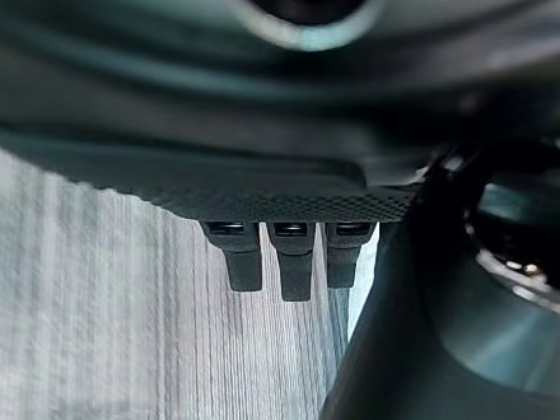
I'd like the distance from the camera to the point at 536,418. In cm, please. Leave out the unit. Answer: 6
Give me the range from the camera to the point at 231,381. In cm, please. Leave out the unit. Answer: 50
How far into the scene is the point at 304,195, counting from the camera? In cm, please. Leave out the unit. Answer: 8
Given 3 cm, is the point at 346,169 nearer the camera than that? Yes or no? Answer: No
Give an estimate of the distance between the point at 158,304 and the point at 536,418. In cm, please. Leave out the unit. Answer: 48
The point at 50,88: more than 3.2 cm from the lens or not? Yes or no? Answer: Yes
